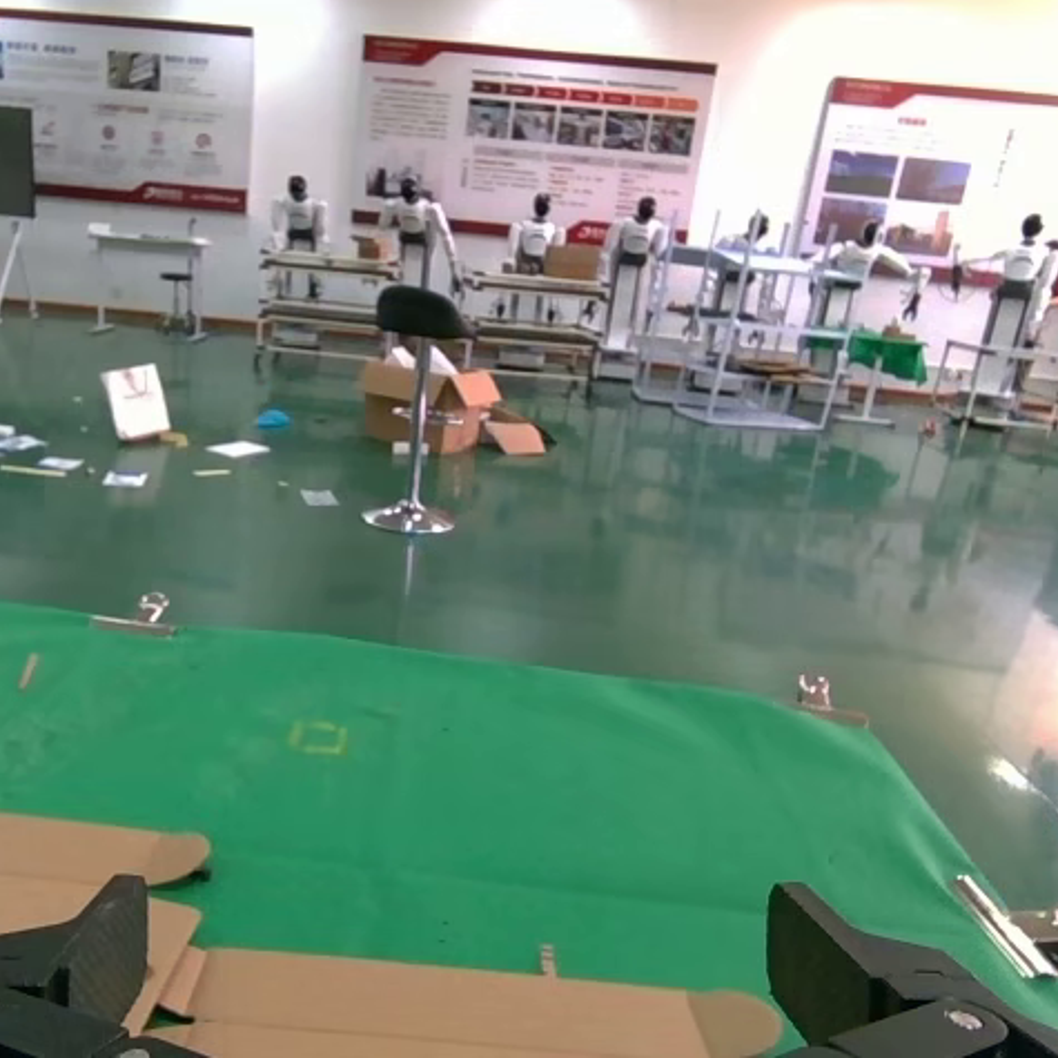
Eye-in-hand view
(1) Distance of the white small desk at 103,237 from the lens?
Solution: Estimated at 5577mm.
